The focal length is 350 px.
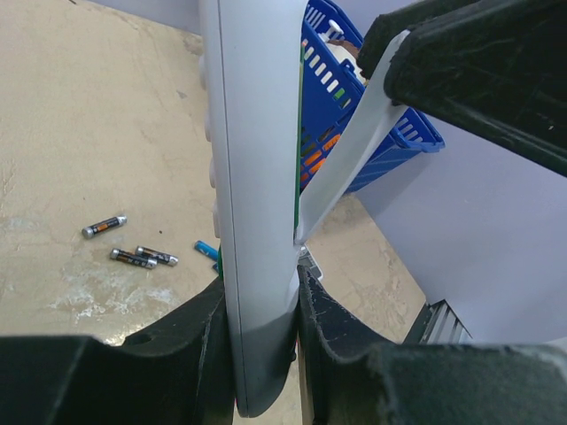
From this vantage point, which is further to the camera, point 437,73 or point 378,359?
point 437,73

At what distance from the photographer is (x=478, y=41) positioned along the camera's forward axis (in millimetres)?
65

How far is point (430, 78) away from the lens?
0.07 meters

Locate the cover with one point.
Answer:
(341,168)

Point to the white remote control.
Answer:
(257, 177)

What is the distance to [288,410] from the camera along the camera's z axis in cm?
35.8

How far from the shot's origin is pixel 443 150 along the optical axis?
27.61 inches

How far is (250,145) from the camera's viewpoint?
0.230ft

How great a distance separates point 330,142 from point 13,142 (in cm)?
38.3

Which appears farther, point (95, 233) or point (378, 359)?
point (95, 233)

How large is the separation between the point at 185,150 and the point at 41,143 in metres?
0.17

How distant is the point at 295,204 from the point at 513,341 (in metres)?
0.82

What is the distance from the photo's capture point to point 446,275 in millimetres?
751

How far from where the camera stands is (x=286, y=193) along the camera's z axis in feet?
0.26

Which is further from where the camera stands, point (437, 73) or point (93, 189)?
point (93, 189)

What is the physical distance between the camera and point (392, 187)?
0.77 m

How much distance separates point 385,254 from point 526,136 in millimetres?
665

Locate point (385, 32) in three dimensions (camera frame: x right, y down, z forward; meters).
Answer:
(0.025, -0.047, 0.088)

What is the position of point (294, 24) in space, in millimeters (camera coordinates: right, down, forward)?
(1, -35, 63)
